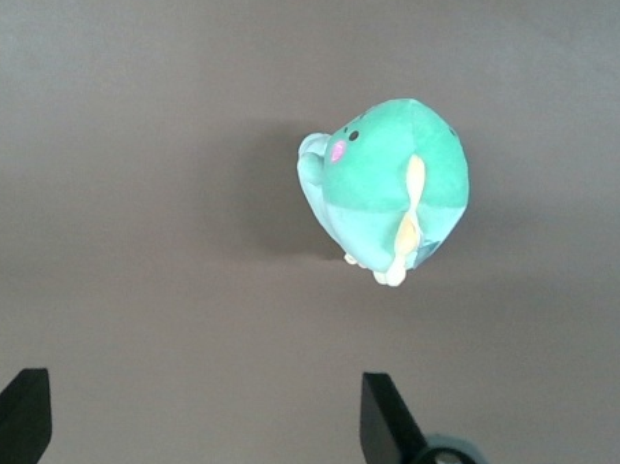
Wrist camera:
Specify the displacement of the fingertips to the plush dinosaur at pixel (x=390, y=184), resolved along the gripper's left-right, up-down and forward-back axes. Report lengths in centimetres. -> 10.8 to the right, 4.3 up, 19.2 forward
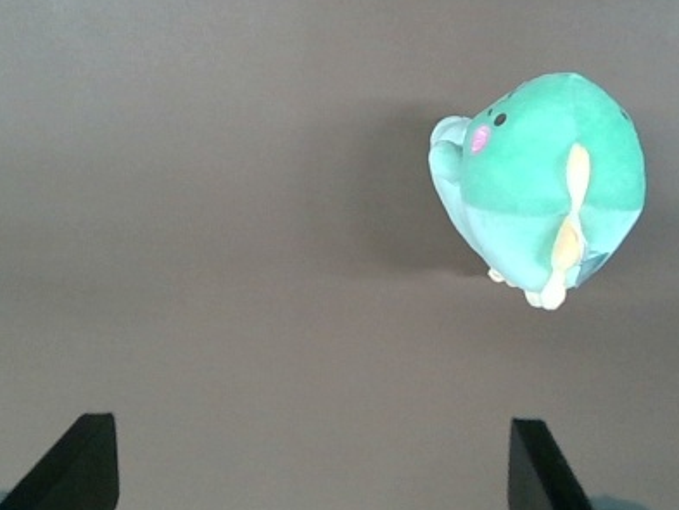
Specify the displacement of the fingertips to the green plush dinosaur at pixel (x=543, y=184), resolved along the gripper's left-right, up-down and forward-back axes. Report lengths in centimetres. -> 10.7 to the right, 4.1 up, 19.2 forward
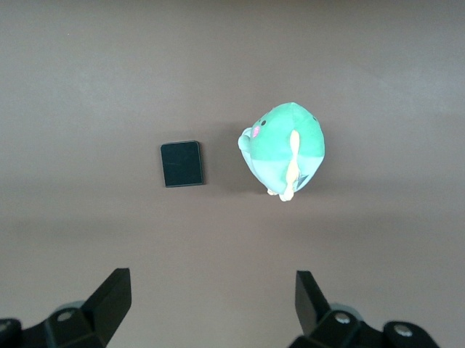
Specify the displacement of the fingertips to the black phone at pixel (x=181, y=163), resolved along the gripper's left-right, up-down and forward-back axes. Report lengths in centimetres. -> 8.7 to the left, 3.8 up, 38.0 forward
